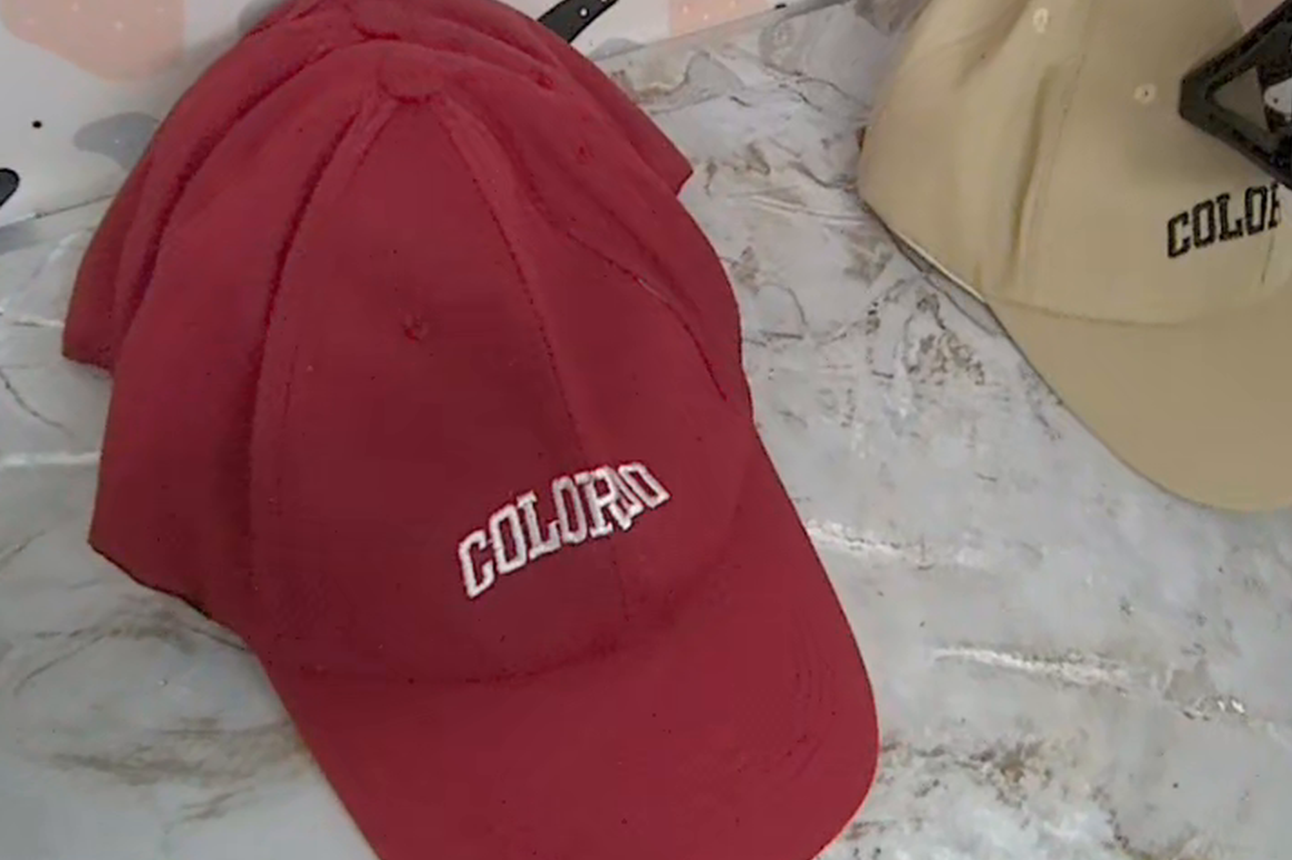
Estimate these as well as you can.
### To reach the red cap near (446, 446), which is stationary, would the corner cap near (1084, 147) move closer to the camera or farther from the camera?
closer

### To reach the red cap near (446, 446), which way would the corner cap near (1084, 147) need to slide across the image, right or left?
left

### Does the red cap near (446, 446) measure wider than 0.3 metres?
nope

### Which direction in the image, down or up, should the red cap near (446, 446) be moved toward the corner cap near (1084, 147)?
up

